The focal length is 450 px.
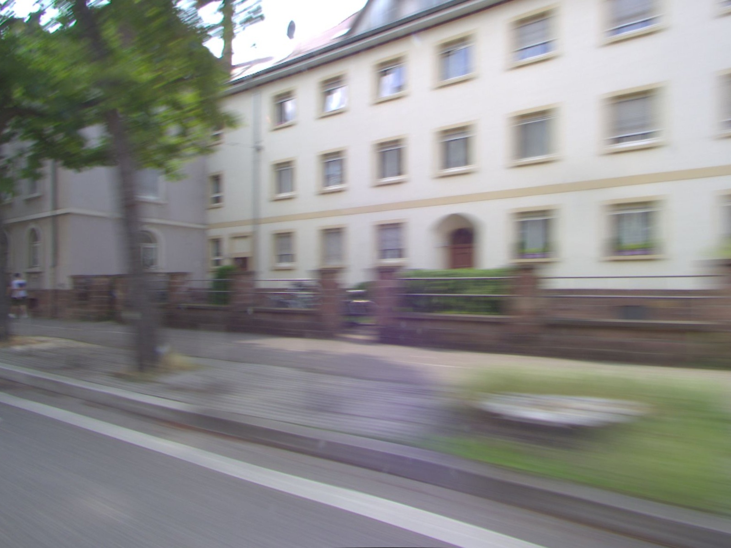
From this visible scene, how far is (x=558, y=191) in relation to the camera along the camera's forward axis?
1336cm

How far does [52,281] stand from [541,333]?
19.2 meters

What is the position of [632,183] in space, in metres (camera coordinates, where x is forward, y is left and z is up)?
(12.22, -7.47, 2.42)

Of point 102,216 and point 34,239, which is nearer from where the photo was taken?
point 102,216

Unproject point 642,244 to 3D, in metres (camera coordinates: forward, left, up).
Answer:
(12.33, -7.86, 0.81)

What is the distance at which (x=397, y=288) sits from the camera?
992 cm

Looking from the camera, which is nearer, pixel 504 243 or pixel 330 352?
pixel 330 352

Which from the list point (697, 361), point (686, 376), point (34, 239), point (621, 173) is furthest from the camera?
point (34, 239)

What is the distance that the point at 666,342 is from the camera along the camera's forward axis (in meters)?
6.81

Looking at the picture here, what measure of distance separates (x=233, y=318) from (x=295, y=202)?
817 centimetres

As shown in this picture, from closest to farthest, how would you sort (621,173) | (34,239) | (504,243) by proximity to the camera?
(621,173) < (504,243) < (34,239)

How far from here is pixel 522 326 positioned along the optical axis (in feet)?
26.5

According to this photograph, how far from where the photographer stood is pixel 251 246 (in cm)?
2090

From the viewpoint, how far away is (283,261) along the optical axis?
2029 cm

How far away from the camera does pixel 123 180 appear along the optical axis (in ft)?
24.5

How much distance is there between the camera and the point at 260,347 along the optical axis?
9.81 meters

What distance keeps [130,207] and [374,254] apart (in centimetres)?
1058

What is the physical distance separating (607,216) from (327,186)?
35.6 feet

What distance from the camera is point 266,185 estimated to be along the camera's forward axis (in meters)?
20.6

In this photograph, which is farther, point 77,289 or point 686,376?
point 77,289

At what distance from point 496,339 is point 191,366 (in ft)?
17.7

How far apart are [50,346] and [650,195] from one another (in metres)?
15.4

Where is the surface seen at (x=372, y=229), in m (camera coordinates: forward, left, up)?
(17.25, -0.27, 1.63)
